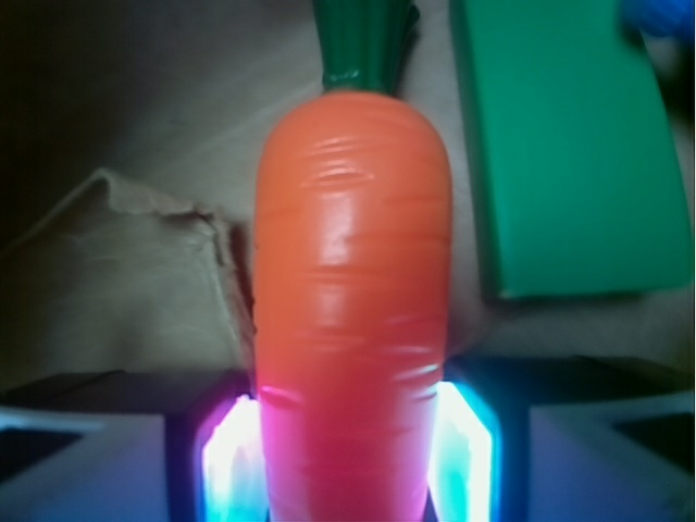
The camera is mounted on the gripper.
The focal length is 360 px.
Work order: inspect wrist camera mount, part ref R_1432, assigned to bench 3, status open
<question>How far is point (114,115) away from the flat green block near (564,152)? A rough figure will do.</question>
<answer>about 85 millimetres</answer>
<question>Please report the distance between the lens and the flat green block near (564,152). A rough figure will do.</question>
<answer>about 55 millimetres</answer>
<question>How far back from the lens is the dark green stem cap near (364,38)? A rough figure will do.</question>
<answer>about 58 millimetres</answer>
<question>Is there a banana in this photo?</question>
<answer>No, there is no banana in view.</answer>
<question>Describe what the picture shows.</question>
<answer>A toy orange carrot with a green top sits near the gripper's brightly lit jaws, with a green block to its right and a creased, brownish surface beneath.</answer>
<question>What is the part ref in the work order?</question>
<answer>R_1432</answer>
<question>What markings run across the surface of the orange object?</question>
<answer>It has short, shallow grooves running across it.</answer>
